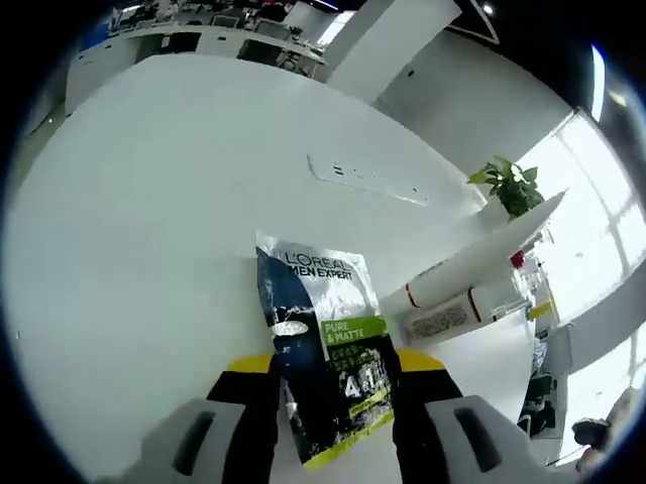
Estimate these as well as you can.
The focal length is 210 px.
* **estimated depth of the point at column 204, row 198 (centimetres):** 15.3
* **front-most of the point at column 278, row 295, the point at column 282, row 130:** point at column 278, row 295
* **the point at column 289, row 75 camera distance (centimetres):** 47.5
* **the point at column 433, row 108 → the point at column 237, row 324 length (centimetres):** 310.9
